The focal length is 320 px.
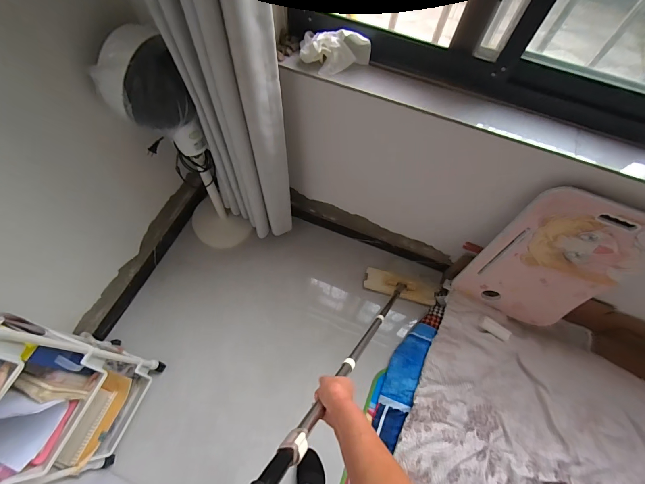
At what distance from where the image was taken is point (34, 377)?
0.730 metres

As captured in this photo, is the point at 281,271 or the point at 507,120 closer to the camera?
the point at 507,120

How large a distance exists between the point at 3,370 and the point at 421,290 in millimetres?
1285

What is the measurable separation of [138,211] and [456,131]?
119.2 cm

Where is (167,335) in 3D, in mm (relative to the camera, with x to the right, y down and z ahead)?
(-628, 377, 1283)

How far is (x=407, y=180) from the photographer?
4.058 ft

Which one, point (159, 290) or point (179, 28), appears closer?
point (179, 28)

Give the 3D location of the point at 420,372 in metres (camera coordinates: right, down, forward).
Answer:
(0.357, 0.474, 1.159)

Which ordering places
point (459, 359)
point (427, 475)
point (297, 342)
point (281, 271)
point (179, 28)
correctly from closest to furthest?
point (179, 28) → point (427, 475) → point (459, 359) → point (297, 342) → point (281, 271)

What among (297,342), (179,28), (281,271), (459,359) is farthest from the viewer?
(281,271)

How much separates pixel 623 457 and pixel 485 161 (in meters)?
1.103

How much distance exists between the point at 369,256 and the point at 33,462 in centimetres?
122.7

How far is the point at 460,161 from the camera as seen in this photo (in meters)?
1.106

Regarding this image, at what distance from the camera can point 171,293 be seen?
53.09 inches

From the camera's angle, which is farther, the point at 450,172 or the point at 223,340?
the point at 223,340

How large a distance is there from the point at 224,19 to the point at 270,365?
3.577 ft

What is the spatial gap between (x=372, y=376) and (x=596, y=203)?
88.1cm

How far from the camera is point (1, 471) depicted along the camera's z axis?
729mm

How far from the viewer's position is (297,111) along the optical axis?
1139 millimetres

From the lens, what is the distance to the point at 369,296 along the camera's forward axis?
58.44 inches

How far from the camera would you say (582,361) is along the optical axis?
3.978 ft

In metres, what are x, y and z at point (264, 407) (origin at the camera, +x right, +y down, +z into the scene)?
(-0.207, 0.592, 1.136)

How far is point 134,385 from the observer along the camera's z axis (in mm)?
1072
